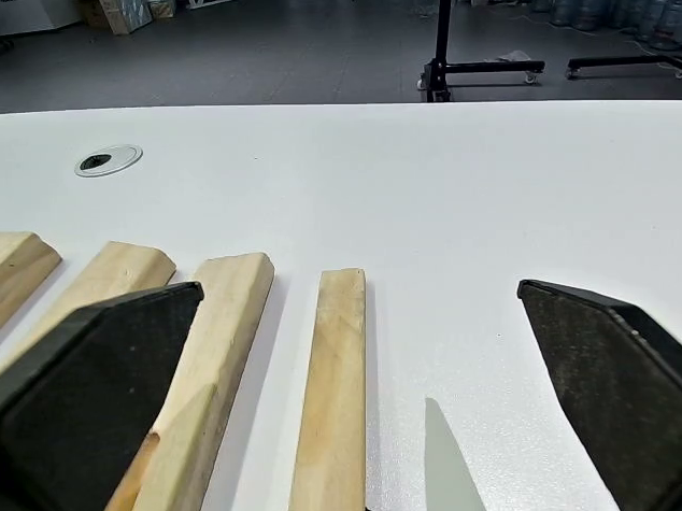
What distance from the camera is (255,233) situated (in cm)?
23.6

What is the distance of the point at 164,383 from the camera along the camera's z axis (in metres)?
0.079

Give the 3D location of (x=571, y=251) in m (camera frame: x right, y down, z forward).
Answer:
(0.141, -0.003, 0.196)

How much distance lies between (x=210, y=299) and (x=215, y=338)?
0.025m

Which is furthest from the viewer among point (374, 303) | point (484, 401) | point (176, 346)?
point (374, 303)

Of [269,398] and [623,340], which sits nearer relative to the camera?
[623,340]

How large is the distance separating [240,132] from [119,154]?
121 millimetres

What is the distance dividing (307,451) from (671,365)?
0.107 metres

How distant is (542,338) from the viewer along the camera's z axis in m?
0.083

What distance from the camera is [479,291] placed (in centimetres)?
18.2

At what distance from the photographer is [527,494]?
0.370 ft

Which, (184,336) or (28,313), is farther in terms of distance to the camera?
(28,313)

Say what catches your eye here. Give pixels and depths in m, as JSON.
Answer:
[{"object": "short wooden crossbar", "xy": [331, 396], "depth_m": 0.128}]

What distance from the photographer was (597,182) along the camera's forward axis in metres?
0.242

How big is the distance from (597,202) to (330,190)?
193 millimetres

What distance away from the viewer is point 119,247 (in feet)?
0.646

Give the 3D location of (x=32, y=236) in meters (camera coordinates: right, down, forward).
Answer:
(-0.190, -0.012, 0.210)

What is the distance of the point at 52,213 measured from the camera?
280 mm
